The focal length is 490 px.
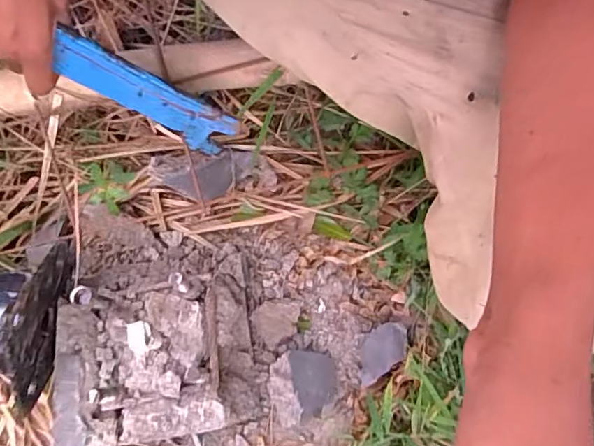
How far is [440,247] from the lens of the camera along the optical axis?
18.58 inches

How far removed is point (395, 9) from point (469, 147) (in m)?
0.11

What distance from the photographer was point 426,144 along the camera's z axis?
0.41 metres

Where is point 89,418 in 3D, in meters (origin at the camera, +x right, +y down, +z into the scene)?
(-0.225, 0.212, 0.535)

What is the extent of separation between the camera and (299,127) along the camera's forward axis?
70.8 cm

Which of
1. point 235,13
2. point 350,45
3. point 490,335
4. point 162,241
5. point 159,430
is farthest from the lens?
point 162,241

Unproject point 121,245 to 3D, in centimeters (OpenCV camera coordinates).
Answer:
(-23.8, 3.1, 66.6)

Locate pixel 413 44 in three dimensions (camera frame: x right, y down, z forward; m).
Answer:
(0.081, -0.124, 0.342)

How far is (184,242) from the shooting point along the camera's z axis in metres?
0.66

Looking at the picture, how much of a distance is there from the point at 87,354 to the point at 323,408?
0.29 meters

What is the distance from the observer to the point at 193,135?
538 millimetres

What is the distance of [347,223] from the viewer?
2.334 ft

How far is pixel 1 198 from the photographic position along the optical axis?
26.31 inches

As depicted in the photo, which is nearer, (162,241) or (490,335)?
(490,335)

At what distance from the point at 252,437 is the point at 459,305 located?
312mm

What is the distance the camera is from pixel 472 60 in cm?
32.9

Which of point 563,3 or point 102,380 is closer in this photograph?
point 563,3

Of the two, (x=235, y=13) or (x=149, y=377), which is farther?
(x=149, y=377)

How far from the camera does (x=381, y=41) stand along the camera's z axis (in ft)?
1.15

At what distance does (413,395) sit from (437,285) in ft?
0.68

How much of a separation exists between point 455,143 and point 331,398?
1.303 feet

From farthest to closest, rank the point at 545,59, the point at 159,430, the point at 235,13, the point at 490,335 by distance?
1. the point at 159,430
2. the point at 235,13
3. the point at 545,59
4. the point at 490,335

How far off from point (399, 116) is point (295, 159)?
0.31 meters
